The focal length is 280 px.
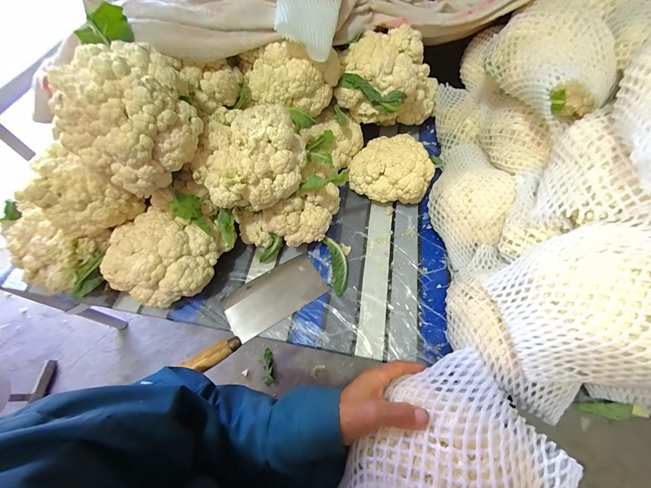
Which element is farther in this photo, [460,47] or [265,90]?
[460,47]

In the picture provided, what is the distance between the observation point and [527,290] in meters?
0.347

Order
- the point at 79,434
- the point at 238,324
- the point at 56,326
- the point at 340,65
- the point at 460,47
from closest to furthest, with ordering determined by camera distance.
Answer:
1. the point at 79,434
2. the point at 238,324
3. the point at 340,65
4. the point at 460,47
5. the point at 56,326

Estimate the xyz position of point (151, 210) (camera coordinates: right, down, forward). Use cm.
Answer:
(-29.0, -5.5, 45.8)

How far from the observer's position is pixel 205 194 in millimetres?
458

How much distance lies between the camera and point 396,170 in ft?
1.801

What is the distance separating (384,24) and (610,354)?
65.9cm

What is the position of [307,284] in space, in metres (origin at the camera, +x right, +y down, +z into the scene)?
(-0.034, 0.076, 0.521)

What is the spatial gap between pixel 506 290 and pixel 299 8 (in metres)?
0.531

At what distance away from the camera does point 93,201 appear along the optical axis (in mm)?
402

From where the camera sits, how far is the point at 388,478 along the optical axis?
28.5 centimetres

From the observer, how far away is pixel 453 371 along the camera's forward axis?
0.325 m

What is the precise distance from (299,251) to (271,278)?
7.6cm

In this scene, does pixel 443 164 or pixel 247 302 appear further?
pixel 443 164

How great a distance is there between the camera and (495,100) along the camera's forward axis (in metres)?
0.562

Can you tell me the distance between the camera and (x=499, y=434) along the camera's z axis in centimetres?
28.1

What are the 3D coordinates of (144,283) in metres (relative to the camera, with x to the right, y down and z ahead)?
(-0.270, 0.059, 0.412)

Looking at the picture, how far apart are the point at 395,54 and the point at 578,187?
1.352 feet

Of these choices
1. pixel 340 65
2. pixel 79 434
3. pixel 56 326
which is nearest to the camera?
pixel 79 434

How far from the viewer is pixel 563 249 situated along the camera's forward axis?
1.110 feet

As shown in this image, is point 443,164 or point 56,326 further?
point 56,326

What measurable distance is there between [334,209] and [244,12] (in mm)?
357

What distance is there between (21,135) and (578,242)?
2.912 ft
